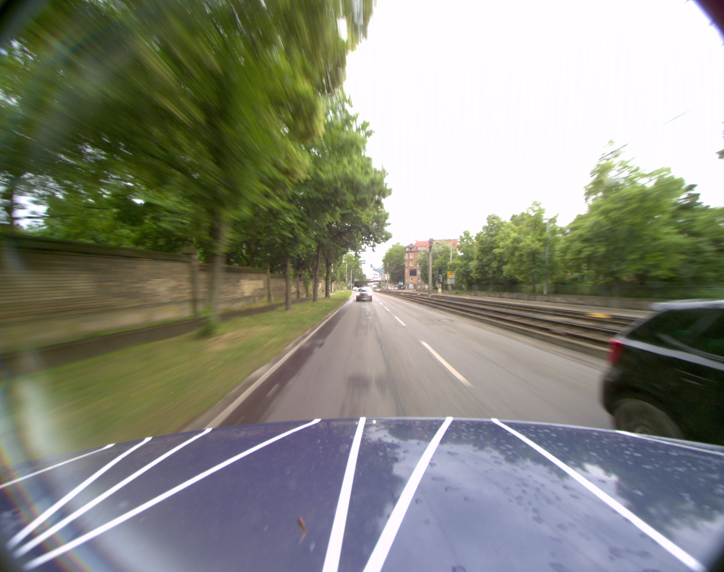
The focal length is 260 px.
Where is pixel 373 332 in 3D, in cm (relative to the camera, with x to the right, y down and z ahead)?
(44, 168, 917)

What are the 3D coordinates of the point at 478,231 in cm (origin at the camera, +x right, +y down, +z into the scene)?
(1871, -866, 4104)

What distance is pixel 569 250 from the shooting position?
22233 millimetres

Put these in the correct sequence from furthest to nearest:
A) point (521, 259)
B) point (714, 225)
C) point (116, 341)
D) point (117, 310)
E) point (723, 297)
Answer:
point (521, 259) > point (723, 297) > point (714, 225) > point (117, 310) > point (116, 341)

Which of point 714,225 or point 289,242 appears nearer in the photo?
point 289,242

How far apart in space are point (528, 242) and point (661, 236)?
1000 cm

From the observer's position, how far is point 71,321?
21.6 ft

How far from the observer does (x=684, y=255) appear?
65.3ft

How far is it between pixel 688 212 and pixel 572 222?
7246mm

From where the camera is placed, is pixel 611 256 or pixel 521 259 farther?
pixel 521 259

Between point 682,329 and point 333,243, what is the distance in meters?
19.8

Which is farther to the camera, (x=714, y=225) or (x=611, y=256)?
(x=611, y=256)

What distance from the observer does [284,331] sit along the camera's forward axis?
818 cm

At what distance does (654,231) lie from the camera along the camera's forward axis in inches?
702

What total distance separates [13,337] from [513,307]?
22024 millimetres

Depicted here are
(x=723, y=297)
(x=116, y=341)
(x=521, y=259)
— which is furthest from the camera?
(x=521, y=259)

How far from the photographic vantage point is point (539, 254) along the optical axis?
29.5m

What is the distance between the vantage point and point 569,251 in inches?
831

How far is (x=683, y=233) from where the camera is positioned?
2081 centimetres

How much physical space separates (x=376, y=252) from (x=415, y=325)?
1898 cm

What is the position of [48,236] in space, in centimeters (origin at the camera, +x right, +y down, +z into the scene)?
(-3778, -588, 3131)

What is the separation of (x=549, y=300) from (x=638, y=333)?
28.8 m

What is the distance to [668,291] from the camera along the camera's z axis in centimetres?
2046
